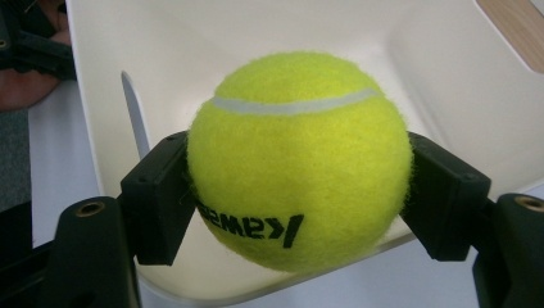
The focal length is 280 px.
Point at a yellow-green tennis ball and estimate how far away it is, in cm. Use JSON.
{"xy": [302, 159], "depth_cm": 6.5}
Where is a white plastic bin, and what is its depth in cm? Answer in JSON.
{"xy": [448, 71], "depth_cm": 23.8}
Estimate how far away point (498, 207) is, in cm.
6.6
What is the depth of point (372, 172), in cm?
6.8
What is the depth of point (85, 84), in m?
0.108
